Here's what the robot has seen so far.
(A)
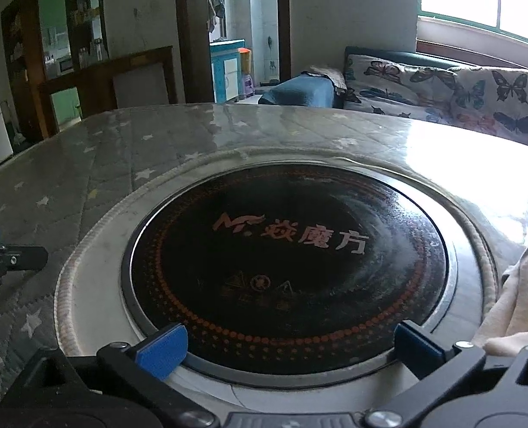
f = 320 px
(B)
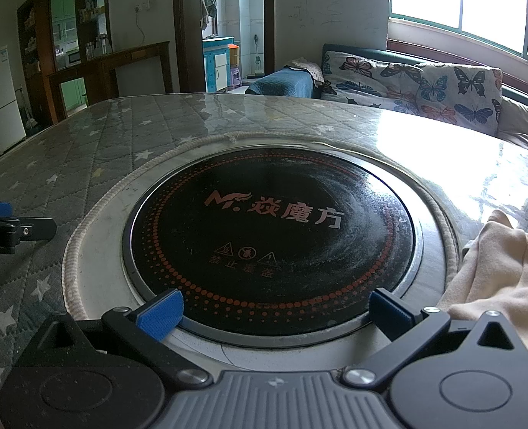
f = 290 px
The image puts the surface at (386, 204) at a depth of 0.223 m.
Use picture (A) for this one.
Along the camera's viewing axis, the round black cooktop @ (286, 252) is 0.204 m out.
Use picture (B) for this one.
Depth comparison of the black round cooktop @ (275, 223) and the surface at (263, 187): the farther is the surface at (263, 187).
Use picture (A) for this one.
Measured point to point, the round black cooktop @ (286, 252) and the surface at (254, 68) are 4.380 m apart.
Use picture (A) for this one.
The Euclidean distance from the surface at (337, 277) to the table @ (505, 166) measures 0.302 m.
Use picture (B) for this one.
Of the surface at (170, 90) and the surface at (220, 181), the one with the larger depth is the surface at (170, 90).
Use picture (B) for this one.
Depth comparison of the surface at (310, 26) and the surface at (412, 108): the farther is the surface at (310, 26).
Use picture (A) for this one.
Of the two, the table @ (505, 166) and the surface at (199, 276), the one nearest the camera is the surface at (199, 276).
